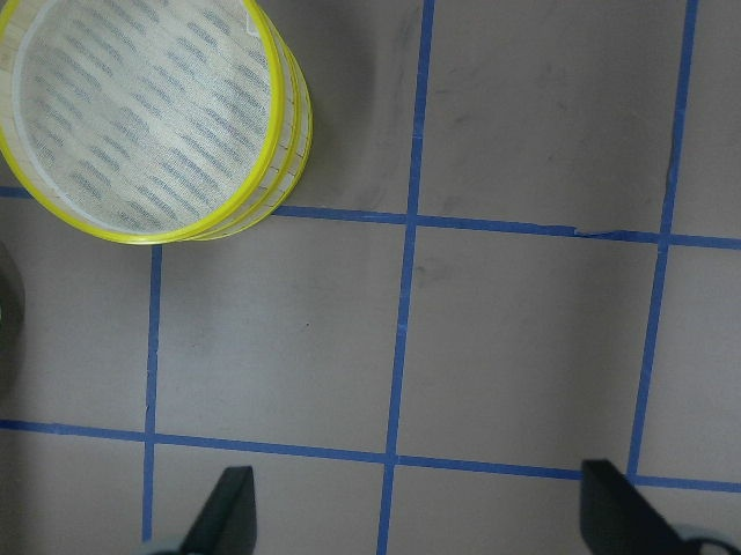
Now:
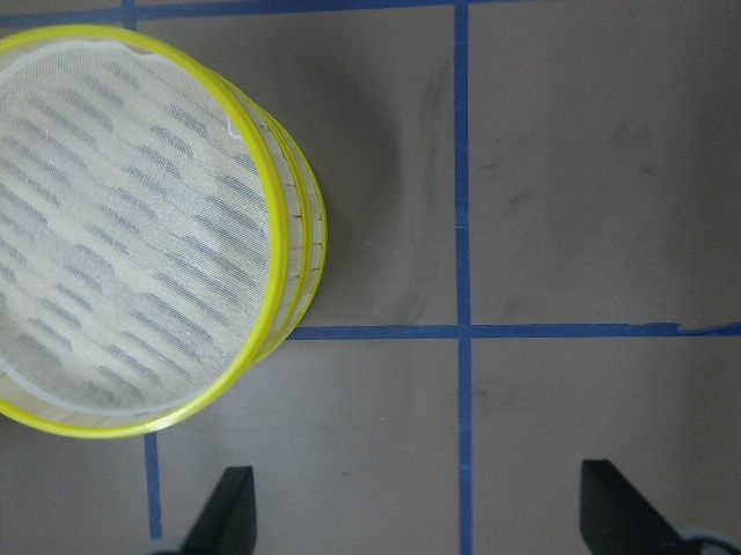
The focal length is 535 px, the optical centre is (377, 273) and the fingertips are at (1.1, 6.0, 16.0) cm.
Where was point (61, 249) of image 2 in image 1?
[111, 108]
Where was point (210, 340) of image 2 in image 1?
[216, 187]
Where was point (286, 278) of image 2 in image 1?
[278, 143]
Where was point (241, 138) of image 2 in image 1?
[256, 33]
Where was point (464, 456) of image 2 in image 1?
[402, 317]
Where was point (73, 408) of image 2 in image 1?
[107, 226]
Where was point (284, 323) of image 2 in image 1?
[272, 185]
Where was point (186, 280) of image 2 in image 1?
[203, 140]
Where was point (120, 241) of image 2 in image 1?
[156, 106]
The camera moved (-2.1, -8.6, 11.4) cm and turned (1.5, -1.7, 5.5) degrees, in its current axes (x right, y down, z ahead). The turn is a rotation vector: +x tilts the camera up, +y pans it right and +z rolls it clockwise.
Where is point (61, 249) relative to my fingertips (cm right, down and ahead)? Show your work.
In image 1: (111, 108)
Lens distortion: small
Corrected for the turn = (111, 108) rotated by (-1.5, 1.7, -5.5) degrees = (119, 150)
Parallax in y = 150 - 249 = -99 px
Pixels from centre = 150 - 273 = -123 px
Depth = (focal length × move down - pixels from centre × move ahead) / parallax = (535 × (-8.6) - (-123) × 11.4) / (-99) = (-4601 - (-1402.2)) / (-99) = -3198.8 / (-99) = 32.3 cm
Right of the camera = (x - centre x) × depth / focal length = (61 - 377) × 32.3 / 535 = -19.1 cm
Down from the camera = (y - centre y) × depth / focal length = (249 - 273) × 32.3 / 535 = -1.4 cm
Offset = (right, down, depth) - fingertips = (-19.1, -1.4, 32.3) - (1.1, 6.0, 16.0) = (-20.2, -7.4, 16.3) cm
Would the fingertips close on that exact spot? no
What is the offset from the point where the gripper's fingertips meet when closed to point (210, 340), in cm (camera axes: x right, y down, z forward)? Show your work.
In image 1: (216, 187)
Lens distortion: small
Corrected for the turn = (216, 187) rotated by (-1.5, 1.7, -5.5) degrees = (227, 217)
Parallax in y = 217 - 340 = -123 px
Pixels from centre = 217 - 273 = -56 px
Depth = (focal length × move down - pixels from centre × move ahead) / parallax = (535 × (-8.6) - (-56) × 11.4) / (-123) = (-4601 - (-638.4)) / (-123) = -3962.6 / (-123) = 32.2 cm
Right of the camera = (x - centre x) × depth / focal length = (210 - 377) × 32.2 / 535 = -10.1 cm
Down from the camera = (y - centre y) × depth / focal length = (340 - 273) × 32.2 / 535 = 4.0 cm
Offset = (right, down, depth) - fingertips = (-10.1, 4.0, 32.2) - (1.1, 6.0, 16.0) = (-11.2, -2.0, 16.2) cm
Would the fingertips close on that exact spot? no
